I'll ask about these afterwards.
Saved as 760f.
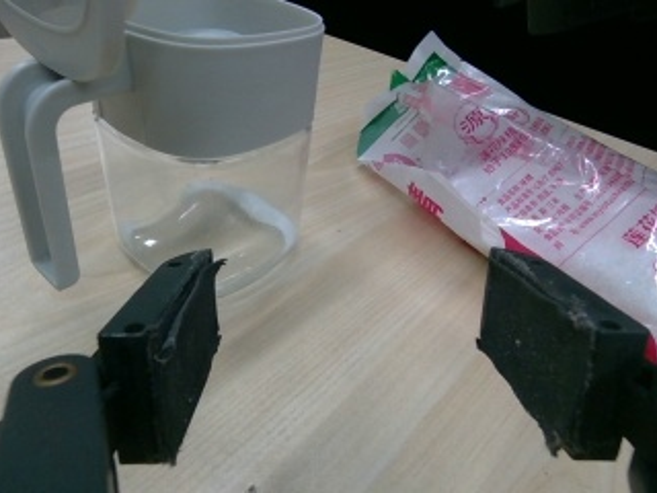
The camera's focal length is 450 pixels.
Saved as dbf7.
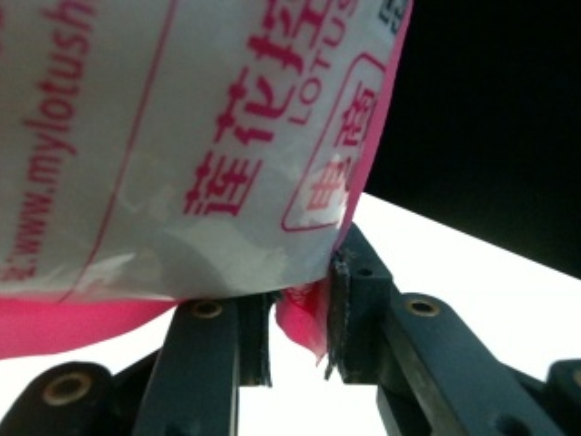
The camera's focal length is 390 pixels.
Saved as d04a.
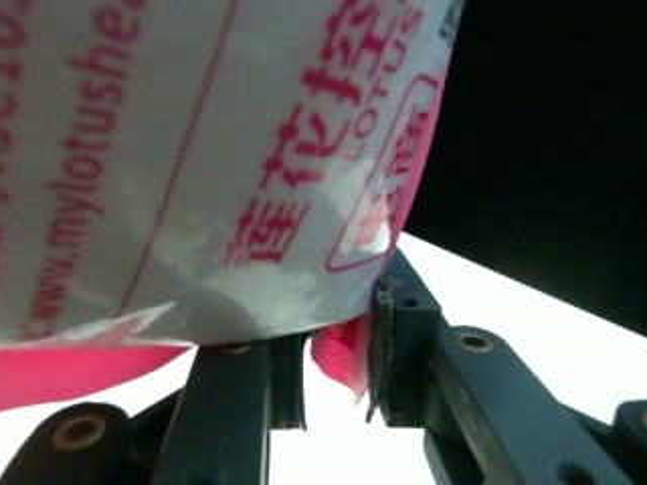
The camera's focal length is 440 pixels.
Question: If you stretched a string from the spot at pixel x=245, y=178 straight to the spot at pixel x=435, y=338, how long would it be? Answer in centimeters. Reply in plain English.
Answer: Estimated: 5 centimeters.

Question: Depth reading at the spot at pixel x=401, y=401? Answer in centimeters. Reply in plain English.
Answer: Its depth is about 8 centimeters.

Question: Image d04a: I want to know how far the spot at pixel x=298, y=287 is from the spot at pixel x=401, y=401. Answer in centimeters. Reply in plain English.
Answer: I'd say 3 centimeters.

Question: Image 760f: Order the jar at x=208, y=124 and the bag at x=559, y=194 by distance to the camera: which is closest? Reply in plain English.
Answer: The jar is closest.

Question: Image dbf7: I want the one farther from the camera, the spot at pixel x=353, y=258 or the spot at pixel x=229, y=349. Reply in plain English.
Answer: It would be the spot at pixel x=353, y=258.

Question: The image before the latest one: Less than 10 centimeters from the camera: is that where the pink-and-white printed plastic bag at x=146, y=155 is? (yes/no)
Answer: yes

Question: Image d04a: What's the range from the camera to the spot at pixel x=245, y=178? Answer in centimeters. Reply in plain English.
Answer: That's 5 centimeters.

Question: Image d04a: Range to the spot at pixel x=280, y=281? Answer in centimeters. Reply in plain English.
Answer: 7 centimeters, roughly.

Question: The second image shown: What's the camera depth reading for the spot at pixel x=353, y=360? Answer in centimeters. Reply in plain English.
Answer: Somewhere near 8 centimeters.

